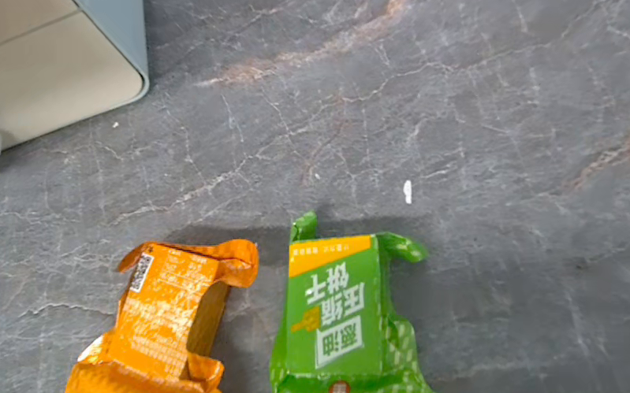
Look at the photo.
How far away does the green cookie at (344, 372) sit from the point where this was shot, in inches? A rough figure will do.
That's 7 inches.

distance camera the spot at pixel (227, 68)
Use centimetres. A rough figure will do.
Depth: 25 centimetres.

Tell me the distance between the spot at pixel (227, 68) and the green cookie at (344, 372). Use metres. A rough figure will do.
Approximately 0.14 metres.

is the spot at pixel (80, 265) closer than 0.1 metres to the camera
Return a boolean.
false

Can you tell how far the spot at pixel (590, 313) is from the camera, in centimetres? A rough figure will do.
Somewhere near 17 centimetres.

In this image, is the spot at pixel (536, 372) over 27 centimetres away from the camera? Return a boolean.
false

